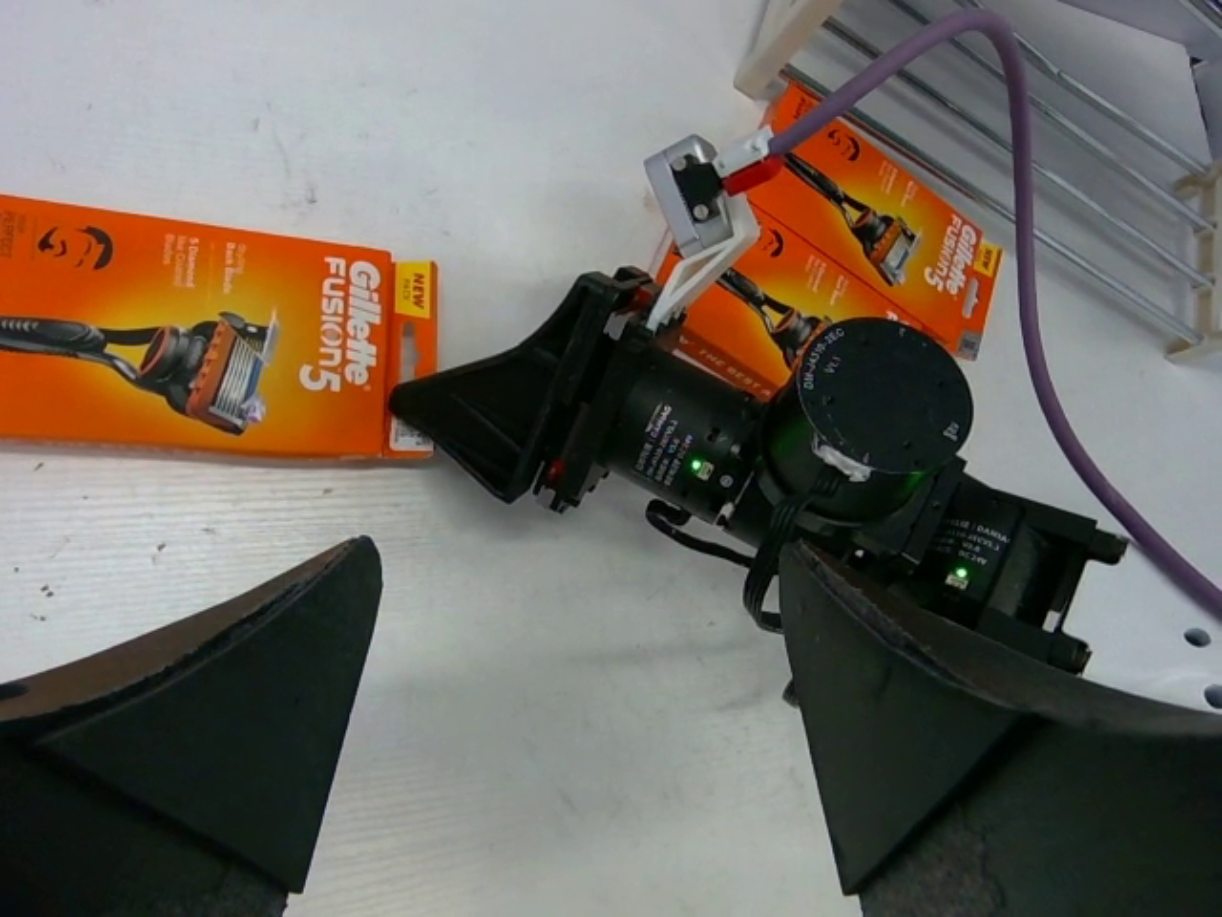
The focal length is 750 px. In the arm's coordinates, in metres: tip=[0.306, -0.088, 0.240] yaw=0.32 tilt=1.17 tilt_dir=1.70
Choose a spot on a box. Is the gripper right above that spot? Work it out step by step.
Box: pixel (155, 333)
Going straight down, the gripper lands at: (410, 608)
Error right in the picture ≈ -0.115 m
Error up in the picture ≈ 0.107 m
Picture right, in the arm's axes = (cos(yaw), sin(yaw)) = (cos(0.32), sin(0.32)) = (0.949, 0.315)
Picture up, in the arm's axes = (-sin(yaw), cos(yaw)) = (-0.315, 0.949)
Move = error right × picture right + error up × picture up = -0.115 × (0.949, 0.315) + 0.107 × (-0.315, 0.949) = (-0.143, 0.065) m
Target = tip + move = (0.306, -0.088) + (-0.143, 0.065) = (0.163, -0.023) m
Length of the move = √((-0.143)² + 0.065²) = 0.157 m
Lined up (within 0.02 m)? 0.157 ≥ 0.02, so no
